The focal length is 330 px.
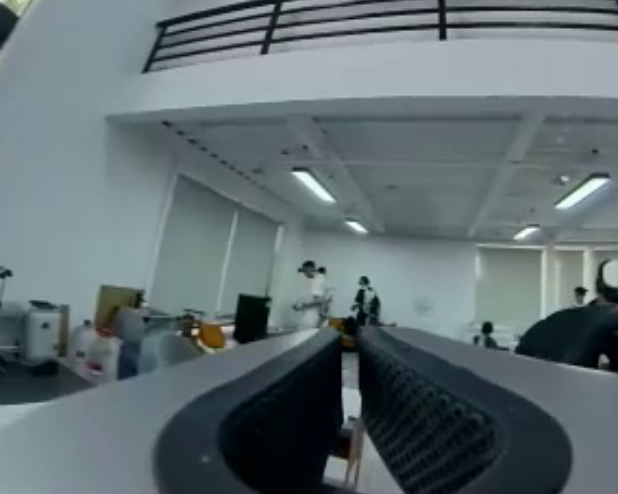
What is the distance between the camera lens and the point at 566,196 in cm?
295.7

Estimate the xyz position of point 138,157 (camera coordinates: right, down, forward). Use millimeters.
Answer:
(-1928, -922, 3409)

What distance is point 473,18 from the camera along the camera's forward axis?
6.266ft

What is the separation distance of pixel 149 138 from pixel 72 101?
0.987 m

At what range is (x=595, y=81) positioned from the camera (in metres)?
1.378

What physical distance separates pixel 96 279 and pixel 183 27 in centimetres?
286.7

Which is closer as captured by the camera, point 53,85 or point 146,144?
point 53,85

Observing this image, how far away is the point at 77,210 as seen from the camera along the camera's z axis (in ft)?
9.534

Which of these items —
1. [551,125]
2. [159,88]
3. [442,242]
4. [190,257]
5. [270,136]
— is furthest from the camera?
[442,242]

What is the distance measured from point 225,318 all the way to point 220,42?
413.4 cm

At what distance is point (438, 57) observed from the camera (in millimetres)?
1740

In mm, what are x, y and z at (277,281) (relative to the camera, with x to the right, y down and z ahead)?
(-612, 683, 6522)

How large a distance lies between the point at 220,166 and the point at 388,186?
2.426 metres

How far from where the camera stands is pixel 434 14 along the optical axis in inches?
78.29

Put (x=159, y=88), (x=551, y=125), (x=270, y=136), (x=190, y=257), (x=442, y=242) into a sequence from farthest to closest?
(x=442, y=242), (x=190, y=257), (x=270, y=136), (x=159, y=88), (x=551, y=125)

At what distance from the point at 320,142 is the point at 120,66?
2.288 metres

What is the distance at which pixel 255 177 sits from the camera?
16.640 ft

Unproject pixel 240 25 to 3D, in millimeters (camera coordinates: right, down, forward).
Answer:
(-722, -2111, 2705)

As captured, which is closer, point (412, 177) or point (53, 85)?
point (53, 85)

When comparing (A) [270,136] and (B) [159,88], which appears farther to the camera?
(A) [270,136]

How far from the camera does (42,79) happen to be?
2267 millimetres

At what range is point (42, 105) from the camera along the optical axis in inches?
92.43

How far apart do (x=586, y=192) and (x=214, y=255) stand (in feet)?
15.939
